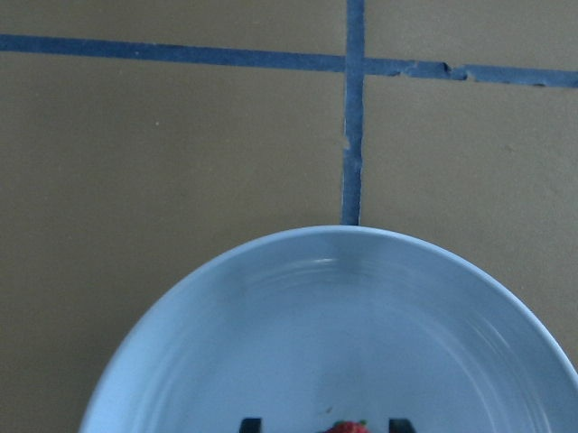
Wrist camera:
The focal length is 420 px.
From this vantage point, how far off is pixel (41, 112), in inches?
8.2 inches

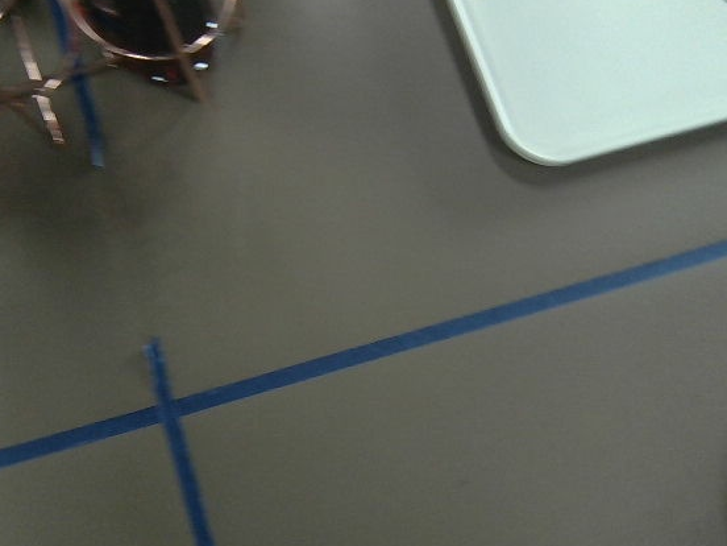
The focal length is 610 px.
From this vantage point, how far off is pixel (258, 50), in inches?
14.5 inches

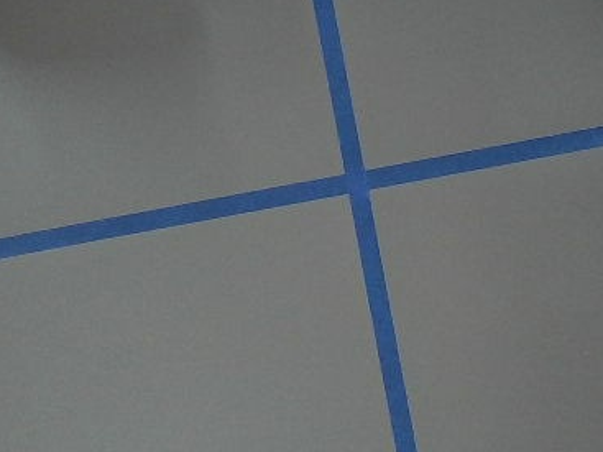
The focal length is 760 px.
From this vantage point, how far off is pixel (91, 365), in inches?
15.2 inches

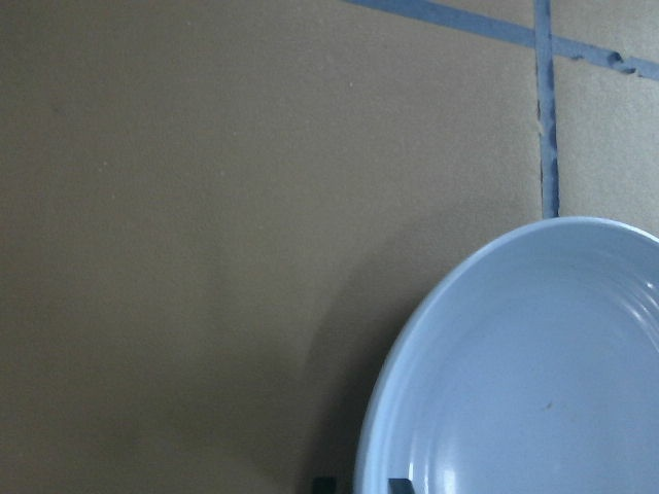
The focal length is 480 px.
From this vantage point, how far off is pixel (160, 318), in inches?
6.2 inches

